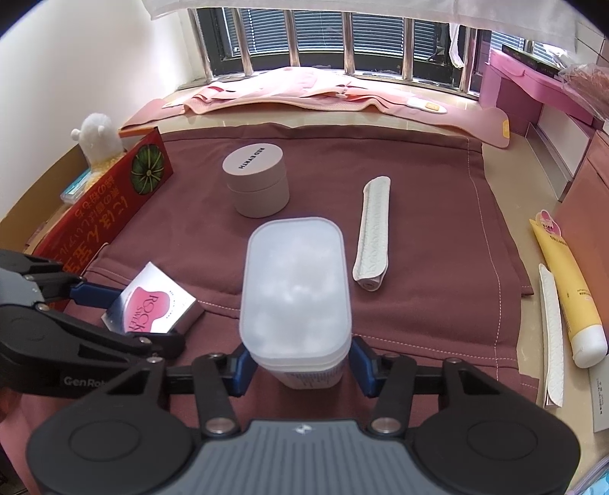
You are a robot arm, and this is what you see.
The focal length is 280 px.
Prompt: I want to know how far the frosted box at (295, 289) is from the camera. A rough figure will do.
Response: 10 centimetres.

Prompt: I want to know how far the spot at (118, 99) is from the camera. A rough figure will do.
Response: 50 centimetres.

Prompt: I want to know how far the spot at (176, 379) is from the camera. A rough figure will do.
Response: 8 centimetres.

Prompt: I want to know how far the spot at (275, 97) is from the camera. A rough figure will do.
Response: 41 centimetres.

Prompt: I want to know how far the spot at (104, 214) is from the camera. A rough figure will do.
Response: 24 centimetres.

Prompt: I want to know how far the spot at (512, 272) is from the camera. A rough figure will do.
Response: 19 centimetres.

